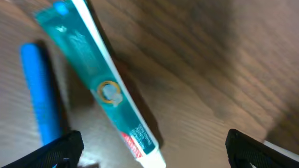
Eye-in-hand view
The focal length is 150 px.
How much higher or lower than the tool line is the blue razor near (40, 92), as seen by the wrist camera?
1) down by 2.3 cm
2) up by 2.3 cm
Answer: 2)
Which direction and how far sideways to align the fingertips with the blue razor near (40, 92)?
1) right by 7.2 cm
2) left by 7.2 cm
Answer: 2)
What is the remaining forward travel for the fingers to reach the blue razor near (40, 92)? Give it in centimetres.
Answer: 1.6 cm.
